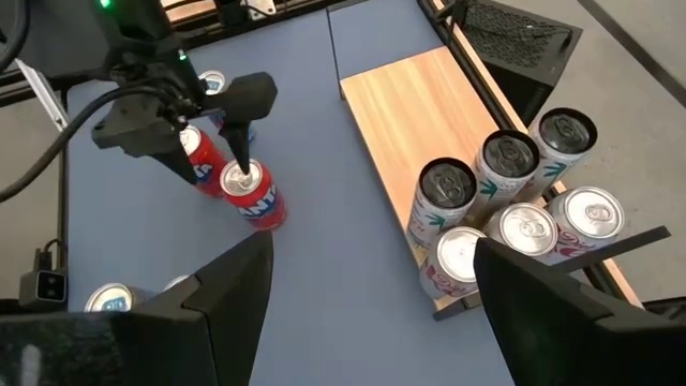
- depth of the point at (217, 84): 49.2 cm
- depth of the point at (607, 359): 5.9 cm
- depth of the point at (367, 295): 48.7 cm
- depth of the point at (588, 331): 6.3 cm
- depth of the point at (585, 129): 33.7 cm
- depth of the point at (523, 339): 8.1 cm
